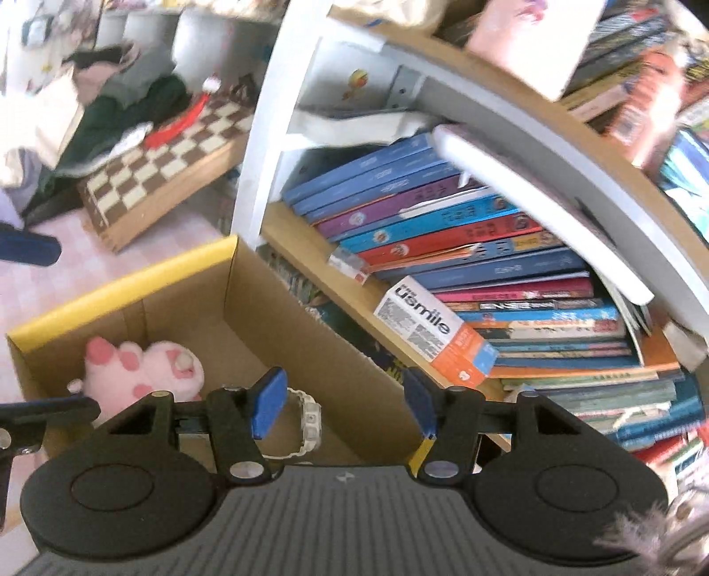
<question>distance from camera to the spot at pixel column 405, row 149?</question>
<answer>Approx. 34.1 cm.</answer>
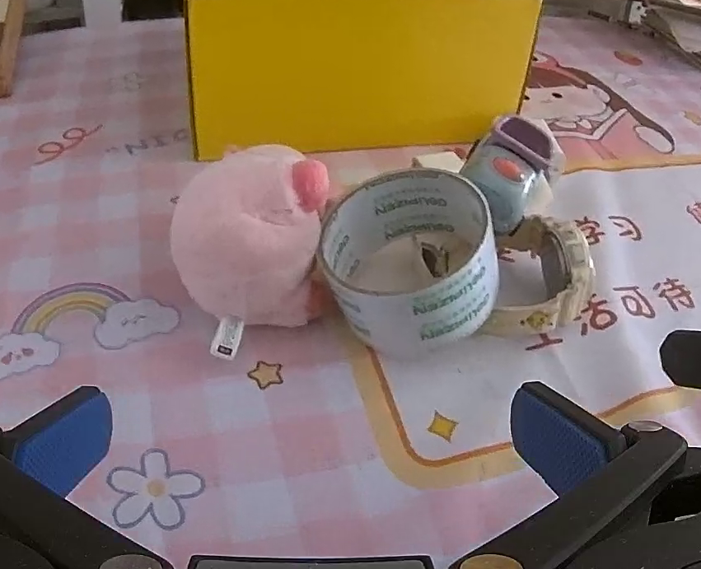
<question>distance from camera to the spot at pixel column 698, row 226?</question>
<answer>Approx. 39.6 cm.</answer>
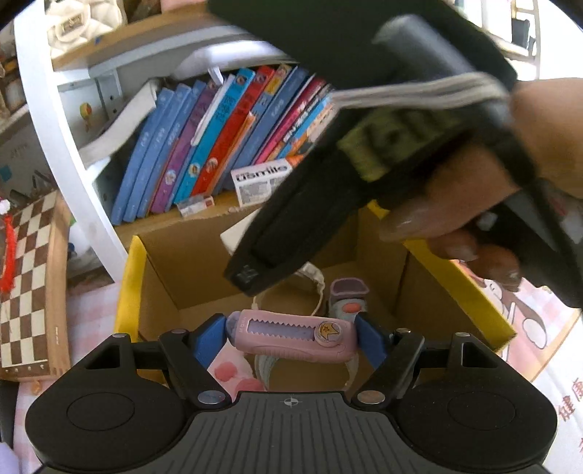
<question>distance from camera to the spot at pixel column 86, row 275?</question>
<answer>Approx. 37.4 cm.</answer>
